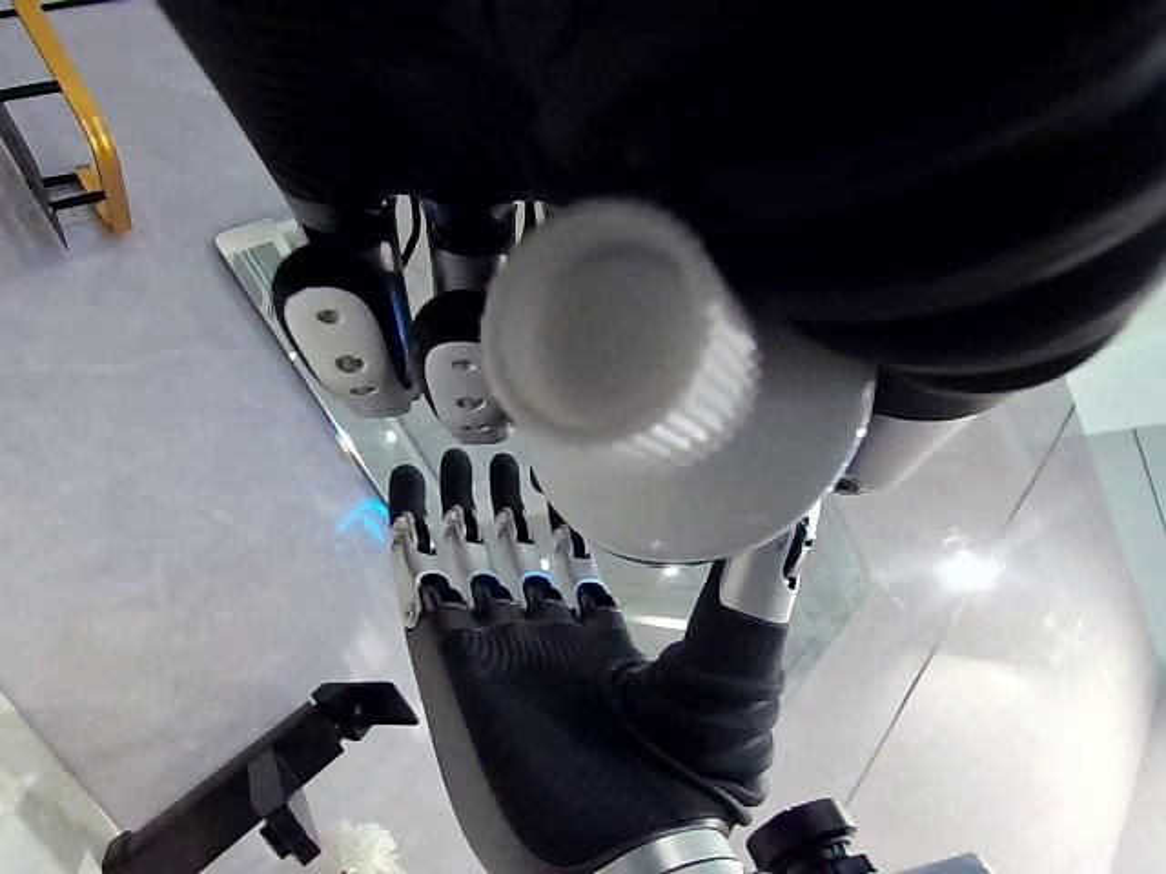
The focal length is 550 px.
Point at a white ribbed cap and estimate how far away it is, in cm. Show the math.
Position in the image: (616, 337)
Edge pixels: (484, 310), (756, 350)
Apparent size = sqrt((756 - 484)^2 + (350 - 310)^2) = 275 px
Actual size: about 3.2 cm
Depth = focal length * actual size / apparent size = 550 * 3.2 / 275 = 6.4 cm
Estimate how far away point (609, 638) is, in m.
0.167
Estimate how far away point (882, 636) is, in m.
0.869
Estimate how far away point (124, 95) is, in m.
0.410
